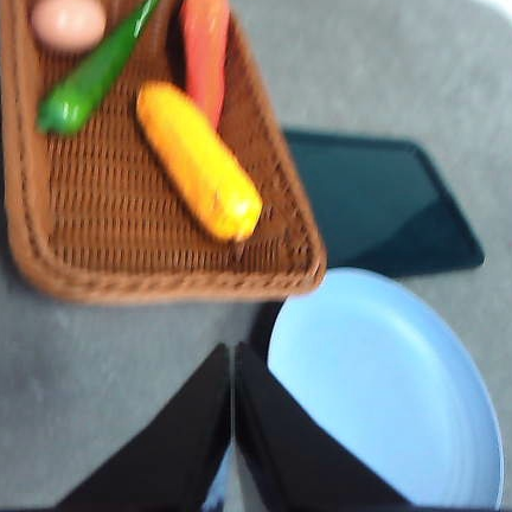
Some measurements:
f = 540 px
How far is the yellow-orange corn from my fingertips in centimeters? 26.0
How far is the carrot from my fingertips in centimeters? 35.8
